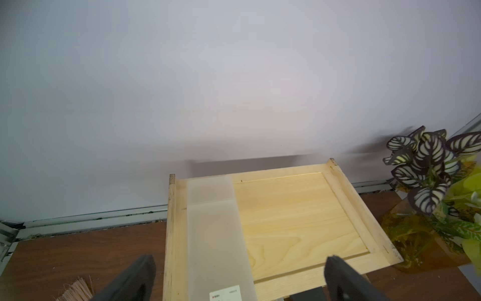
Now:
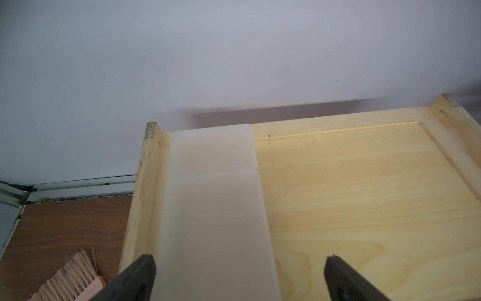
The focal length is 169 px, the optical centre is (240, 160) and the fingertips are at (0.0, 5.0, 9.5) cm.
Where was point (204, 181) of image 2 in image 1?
[208, 207]
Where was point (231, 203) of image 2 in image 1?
[222, 217]
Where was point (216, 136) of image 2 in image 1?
[213, 182]
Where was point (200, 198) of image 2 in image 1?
[206, 215]
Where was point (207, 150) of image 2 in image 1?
[208, 190]
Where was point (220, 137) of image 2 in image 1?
[215, 183]
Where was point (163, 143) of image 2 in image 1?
[178, 186]
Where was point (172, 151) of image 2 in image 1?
[188, 191]
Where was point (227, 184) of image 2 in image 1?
[220, 208]
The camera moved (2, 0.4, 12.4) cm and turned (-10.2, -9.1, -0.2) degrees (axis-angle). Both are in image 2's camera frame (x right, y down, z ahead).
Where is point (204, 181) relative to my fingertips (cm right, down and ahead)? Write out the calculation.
Match in image 1: (208, 207)
Lens distortion: small
Without the rotation = (208, 207) rotated by (10.2, 9.1, 0.2) degrees = (236, 175)
Disparity in x = 236 - 204 = 32 px
Pixels from centre = 236 - 240 = -4 px
Depth = (focal length * move right - pixels from centre * move ahead) / disparity = (169 * 2 - (-4) * 12.4) / 32 = (338 - (-49.6)) / 32 = 387.6 / 32 = 12.1 cm
Right of the camera = (x - centre x) * depth / focal length = (204 - 240) * 12.1 / 169 = -2.6 cm
Down from the camera = (y - centre y) * depth / focal length = (181 - 160) * 12.1 / 169 = 1.5 cm
From the fingertips = (right, down, depth) - fingertips = (-2.6, 1.5, 12.1) - (0.0, 5.0, 9.5) = (-2.6, -3.5, 2.6) cm
Would closing now pinch that exact spot? no
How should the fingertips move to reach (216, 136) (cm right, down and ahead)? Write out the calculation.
Match in image 1: (213, 182)
Lens distortion: small
Without the rotation = (213, 182) rotated by (10.2, 9.1, 0.2) degrees = (240, 152)
Disparity in x = 240 - 216 = 24 px
Pixels from centre = 240 - 240 = 0 px
Depth = (focal length * move right - pixels from centre * move ahead) / disparity = (169 * 2 - 0 * 12.4) / 24 = (338 - 0) / 24 = 338 / 24 = 14.1 cm
Right of the camera = (x - centre x) * depth / focal length = (216 - 240) * 14.1 / 169 = -2.0 cm
Down from the camera = (y - centre y) * depth / focal length = (136 - 160) * 14.1 / 169 = -2.0 cm
From the fingertips = (right, down, depth) - fingertips = (-2.0, -2.0, 14.1) - (0.0, 5.0, 9.5) = (-2.0, -7.0, 4.6) cm
Would closing now pinch that exact spot? no
